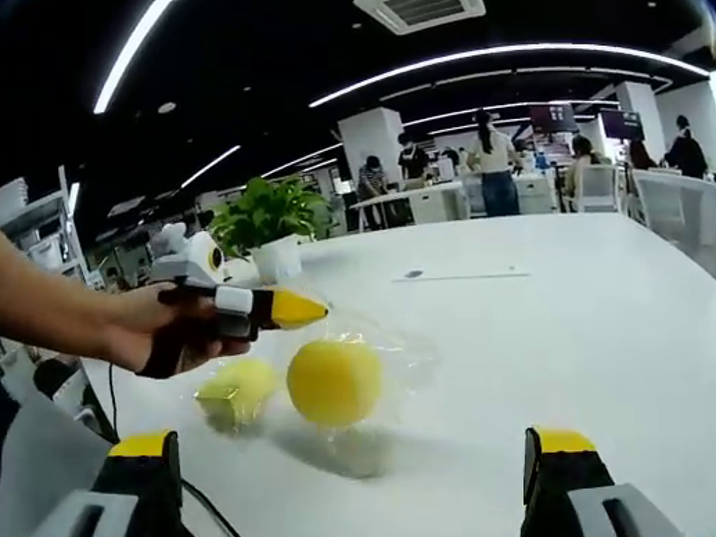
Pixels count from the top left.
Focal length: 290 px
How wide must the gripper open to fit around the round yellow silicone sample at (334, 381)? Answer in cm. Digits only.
8.7
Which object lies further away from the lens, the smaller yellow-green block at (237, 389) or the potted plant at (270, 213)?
potted plant
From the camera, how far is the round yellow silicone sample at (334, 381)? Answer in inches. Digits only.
9.5
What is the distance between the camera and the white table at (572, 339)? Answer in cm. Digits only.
28.5
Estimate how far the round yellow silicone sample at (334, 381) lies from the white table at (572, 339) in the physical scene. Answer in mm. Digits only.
292
